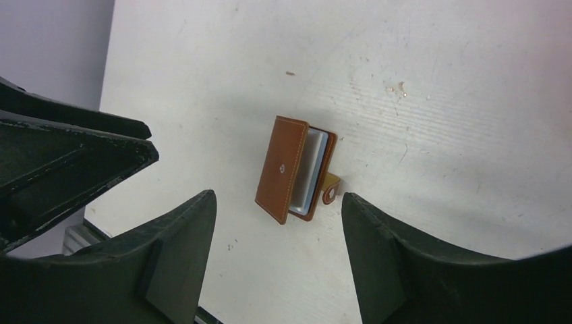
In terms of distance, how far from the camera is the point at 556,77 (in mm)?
227

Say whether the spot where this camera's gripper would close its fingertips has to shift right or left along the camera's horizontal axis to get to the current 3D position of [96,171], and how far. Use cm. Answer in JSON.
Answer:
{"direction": "left", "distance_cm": 9.8}

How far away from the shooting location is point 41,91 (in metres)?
0.51

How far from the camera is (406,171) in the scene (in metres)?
0.28

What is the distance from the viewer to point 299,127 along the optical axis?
288 mm

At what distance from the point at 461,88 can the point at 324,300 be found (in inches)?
10.10

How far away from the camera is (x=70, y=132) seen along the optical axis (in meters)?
0.15

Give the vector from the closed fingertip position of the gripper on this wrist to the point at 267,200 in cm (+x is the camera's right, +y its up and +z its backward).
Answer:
(-1.5, -2.4, -17.0)

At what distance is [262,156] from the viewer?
0.37m

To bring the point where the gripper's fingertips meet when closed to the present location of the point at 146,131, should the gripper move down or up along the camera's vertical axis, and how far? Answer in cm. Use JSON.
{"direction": "up", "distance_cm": 4.1}

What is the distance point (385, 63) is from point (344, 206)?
202 mm

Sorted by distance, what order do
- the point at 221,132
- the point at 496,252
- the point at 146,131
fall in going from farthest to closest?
1. the point at 221,132
2. the point at 496,252
3. the point at 146,131

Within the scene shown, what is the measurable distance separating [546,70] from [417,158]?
0.385 ft

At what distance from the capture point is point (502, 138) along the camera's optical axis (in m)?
0.24

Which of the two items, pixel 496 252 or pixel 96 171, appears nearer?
pixel 96 171

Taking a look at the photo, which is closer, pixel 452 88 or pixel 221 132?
pixel 452 88

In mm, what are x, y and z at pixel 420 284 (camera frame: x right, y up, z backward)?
(31, -28, -66)

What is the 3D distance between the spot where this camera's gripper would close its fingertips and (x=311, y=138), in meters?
0.18

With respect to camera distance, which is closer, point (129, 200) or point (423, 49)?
point (423, 49)

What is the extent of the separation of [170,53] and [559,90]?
460 millimetres

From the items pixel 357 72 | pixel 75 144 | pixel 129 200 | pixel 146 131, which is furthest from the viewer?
pixel 129 200

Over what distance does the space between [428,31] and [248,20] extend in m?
0.21

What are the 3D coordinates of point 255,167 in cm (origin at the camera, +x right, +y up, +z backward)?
(-3.6, -0.7, -37.2)

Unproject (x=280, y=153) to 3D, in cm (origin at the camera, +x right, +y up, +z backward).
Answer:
(-0.4, 0.8, -31.2)

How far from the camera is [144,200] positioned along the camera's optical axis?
48.7cm

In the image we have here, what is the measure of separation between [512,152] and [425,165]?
6.7cm

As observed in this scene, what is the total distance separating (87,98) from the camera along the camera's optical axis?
1.878 feet
